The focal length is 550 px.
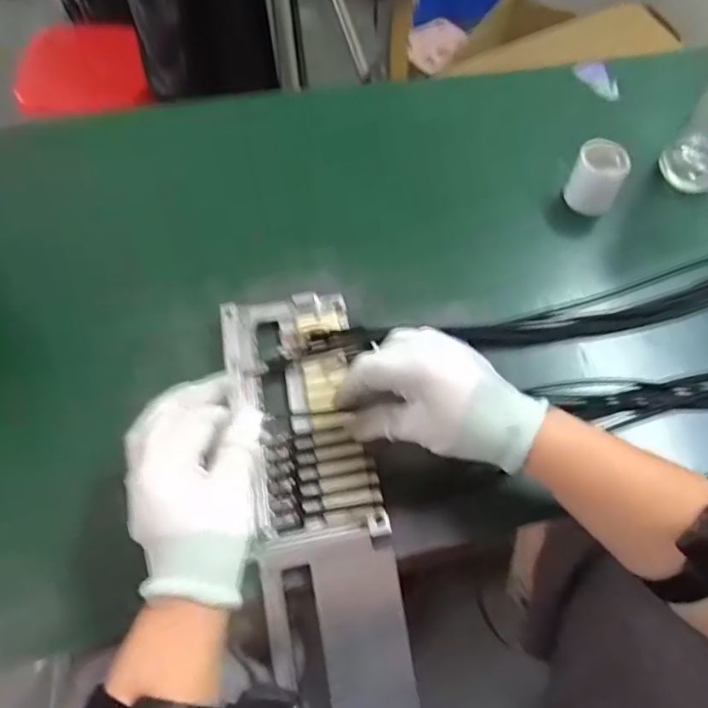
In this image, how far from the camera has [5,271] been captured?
59.7cm

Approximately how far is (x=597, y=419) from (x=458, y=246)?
282mm

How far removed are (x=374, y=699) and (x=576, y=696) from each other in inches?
6.72

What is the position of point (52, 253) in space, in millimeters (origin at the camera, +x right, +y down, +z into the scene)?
(-324, -109, 631)

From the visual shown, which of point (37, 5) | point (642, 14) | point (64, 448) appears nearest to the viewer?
point (64, 448)

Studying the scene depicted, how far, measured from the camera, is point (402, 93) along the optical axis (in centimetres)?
64.1

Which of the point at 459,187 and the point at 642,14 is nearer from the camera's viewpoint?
the point at 459,187

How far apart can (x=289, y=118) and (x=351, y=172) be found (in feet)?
0.321

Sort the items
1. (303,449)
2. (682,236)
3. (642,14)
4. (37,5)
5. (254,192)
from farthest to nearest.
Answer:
(37,5) > (642,14) > (254,192) > (682,236) > (303,449)

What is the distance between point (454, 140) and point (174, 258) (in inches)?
14.42

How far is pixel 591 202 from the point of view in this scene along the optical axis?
1.700 ft

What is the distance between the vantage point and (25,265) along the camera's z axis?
24.12 inches

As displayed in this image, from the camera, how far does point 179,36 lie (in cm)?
94.8

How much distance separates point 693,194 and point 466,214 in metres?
0.235

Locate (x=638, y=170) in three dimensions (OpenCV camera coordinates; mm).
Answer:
(307, -197, 569)

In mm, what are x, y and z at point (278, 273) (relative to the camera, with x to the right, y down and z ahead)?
(-96, -104, 731)

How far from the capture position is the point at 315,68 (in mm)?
2055

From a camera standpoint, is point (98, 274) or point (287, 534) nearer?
point (287, 534)

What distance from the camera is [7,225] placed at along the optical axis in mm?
599

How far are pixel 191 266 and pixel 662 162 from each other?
55.8 centimetres

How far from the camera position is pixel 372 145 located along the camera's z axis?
2.210 feet

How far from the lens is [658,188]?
0.556 m

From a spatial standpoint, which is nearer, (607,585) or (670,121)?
(607,585)
